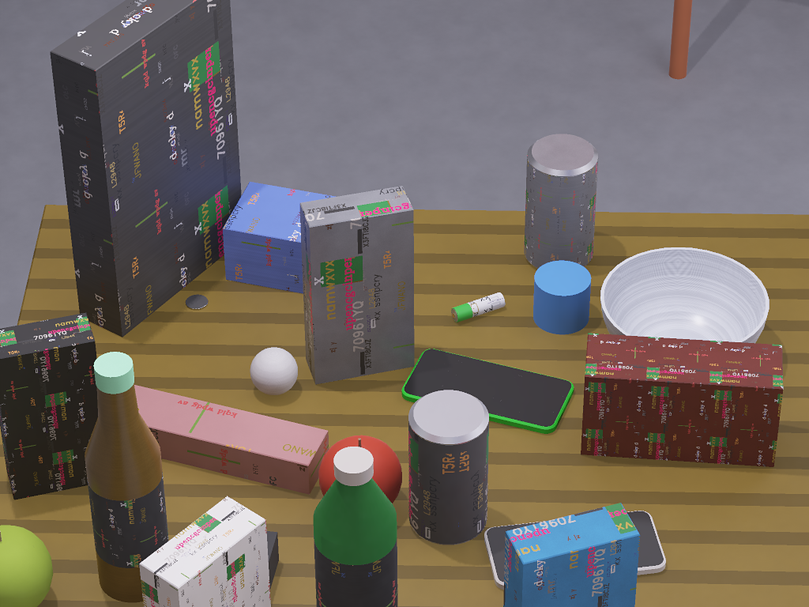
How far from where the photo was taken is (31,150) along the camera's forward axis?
12.469ft

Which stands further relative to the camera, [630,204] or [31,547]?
[630,204]

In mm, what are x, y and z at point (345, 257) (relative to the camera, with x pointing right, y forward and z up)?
(-51, 2177, 40)

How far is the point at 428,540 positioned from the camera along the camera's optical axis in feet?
6.88

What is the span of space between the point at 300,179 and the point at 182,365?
58.25 inches

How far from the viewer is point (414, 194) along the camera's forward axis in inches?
145.99

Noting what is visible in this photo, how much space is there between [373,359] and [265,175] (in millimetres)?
1518

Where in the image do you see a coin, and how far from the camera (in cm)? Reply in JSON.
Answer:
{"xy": [196, 302], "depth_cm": 234.9}

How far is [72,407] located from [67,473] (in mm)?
73

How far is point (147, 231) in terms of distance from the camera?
7.483ft

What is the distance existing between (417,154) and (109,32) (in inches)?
64.59

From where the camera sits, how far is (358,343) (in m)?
2.24

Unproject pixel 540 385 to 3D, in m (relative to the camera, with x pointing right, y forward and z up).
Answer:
(0.122, 2.245, -0.073)

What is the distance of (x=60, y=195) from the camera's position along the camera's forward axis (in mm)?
3712

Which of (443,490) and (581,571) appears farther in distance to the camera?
(443,490)

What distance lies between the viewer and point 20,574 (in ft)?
6.55

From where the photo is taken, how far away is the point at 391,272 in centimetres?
220.1
